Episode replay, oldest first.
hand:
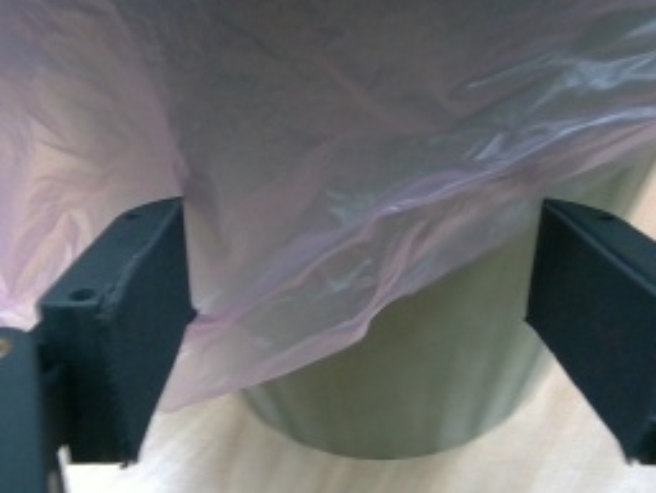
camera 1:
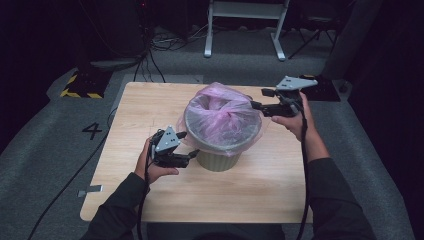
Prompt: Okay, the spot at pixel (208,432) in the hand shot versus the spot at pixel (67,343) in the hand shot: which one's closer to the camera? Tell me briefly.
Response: The spot at pixel (67,343) in the hand shot.

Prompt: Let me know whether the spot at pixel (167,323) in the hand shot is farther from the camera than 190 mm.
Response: no

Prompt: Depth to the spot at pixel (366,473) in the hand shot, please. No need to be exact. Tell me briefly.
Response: Around 212 mm.

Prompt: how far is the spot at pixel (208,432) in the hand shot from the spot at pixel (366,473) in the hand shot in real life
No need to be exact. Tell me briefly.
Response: Straight line: 67 mm.

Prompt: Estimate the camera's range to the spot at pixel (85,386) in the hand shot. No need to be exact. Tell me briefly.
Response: Its depth is about 69 mm.

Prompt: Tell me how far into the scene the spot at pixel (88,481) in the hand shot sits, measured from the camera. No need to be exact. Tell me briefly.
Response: 220 mm.

